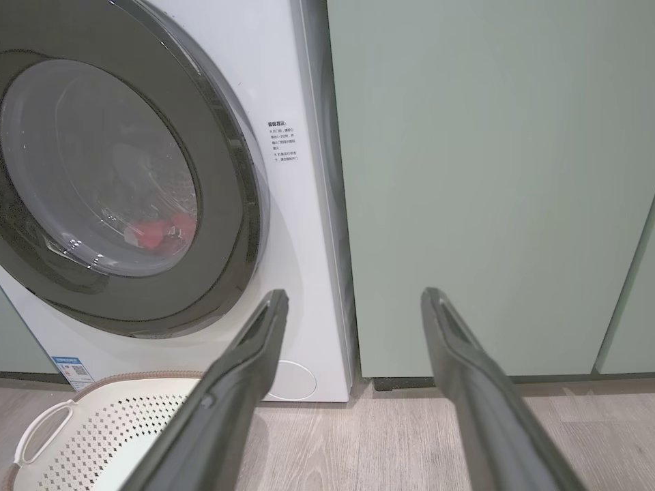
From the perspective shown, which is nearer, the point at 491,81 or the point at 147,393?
the point at 491,81

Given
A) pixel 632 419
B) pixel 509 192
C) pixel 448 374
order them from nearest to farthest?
pixel 448 374, pixel 509 192, pixel 632 419

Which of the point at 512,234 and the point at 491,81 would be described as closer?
the point at 491,81

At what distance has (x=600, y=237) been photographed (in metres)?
0.451

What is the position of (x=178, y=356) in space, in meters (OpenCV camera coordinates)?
(-0.286, 0.214, 0.646)

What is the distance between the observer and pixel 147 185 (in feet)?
1.774

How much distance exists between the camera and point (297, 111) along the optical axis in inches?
16.62

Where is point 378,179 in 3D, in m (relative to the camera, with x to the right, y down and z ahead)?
(0.069, -0.089, 0.458)

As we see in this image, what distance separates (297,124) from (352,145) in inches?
2.91

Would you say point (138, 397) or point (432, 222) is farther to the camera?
point (138, 397)

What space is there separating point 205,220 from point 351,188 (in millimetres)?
207

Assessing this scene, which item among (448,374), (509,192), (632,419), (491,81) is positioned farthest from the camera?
(632,419)

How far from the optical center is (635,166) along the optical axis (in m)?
0.406

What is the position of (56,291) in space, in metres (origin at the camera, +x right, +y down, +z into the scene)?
(-0.448, 0.077, 0.571)

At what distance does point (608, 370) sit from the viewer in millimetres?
549

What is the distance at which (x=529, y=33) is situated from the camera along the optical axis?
0.367 m

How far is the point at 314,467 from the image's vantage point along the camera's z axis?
0.567 m

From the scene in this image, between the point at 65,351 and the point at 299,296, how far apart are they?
0.534m

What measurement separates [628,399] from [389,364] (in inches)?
19.50

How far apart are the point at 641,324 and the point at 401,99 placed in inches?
21.25

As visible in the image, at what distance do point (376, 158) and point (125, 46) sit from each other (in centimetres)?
30.8

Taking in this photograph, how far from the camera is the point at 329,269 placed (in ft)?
1.690

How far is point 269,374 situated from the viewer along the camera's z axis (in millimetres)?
88
